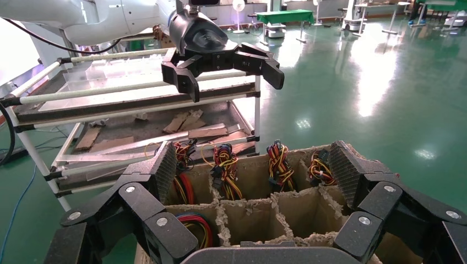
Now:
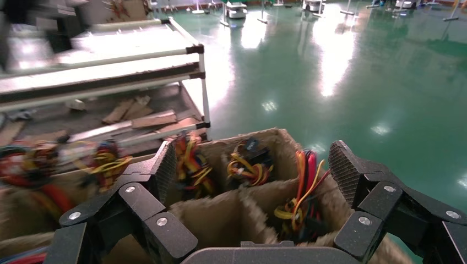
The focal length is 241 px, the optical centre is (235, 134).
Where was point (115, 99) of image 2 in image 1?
[172, 112]
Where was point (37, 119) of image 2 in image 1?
[109, 125]
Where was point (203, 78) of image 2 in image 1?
[258, 97]
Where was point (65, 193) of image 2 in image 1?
[191, 181]
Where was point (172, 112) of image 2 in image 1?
[223, 125]
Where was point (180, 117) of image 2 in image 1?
[231, 130]
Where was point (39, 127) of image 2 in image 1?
[111, 133]
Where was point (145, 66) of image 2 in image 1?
[209, 85]
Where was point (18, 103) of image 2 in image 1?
[112, 113]
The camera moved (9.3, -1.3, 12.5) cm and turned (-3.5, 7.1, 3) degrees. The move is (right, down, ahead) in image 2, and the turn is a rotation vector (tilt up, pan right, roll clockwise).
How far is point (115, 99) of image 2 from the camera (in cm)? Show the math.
Match in image 1: (172, 112)
Lens distortion: small
Without the rotation = (172, 112) rotated by (3.5, -7.1, -3) degrees = (137, 100)
Shift in x = 137 - 115 = 22 px
Pixels from centre = 137 - 235 = -98 px
Depth = (focal length * move right - pixels from centre * move ahead) / shift = (241 * 9.3 - (-98) * 12.5) / 22 = (2241.3 - (-1225)) / 22 = 3466.3 / 22 = 157.6 cm
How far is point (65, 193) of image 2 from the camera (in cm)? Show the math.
Match in image 1: (191, 181)
Lens distortion: small
Without the rotation = (191, 181) rotated by (3.5, -7.1, -3) degrees = (162, 170)
Shift in x = 162 - 65 = 97 px
Pixels from centre = 162 - 235 = -73 px
Depth = (focal length * move right - pixels from centre * move ahead) / shift = (241 * 9.3 - (-73) * 12.5) / 97 = (2241.3 - (-912.5)) / 97 = 3153.8 / 97 = 32.5 cm
